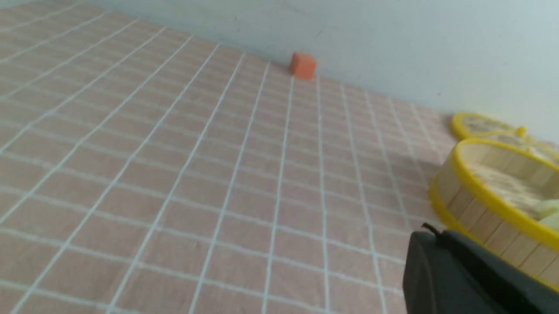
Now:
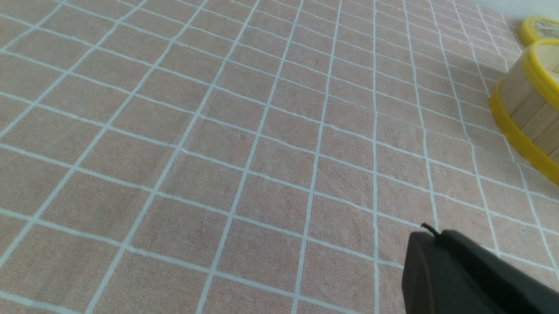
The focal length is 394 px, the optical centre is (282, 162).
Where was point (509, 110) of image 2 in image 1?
[444, 203]
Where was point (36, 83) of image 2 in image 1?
out of view
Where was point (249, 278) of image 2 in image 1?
out of view
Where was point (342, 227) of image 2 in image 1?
out of view
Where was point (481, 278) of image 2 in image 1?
on the gripper
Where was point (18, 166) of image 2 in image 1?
out of view
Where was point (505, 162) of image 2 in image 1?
hidden
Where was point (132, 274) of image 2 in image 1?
out of view
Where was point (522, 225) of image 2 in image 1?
out of view
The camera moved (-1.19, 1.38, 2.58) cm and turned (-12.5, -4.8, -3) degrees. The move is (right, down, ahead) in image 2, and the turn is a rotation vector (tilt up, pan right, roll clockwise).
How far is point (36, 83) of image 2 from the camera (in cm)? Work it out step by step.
Match in image 1: out of view, so can't triangulate
Depth ≈ 27.4 cm
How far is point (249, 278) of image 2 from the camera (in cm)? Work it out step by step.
Match in image 1: out of view, so can't triangulate
Depth ≈ 22.3 cm
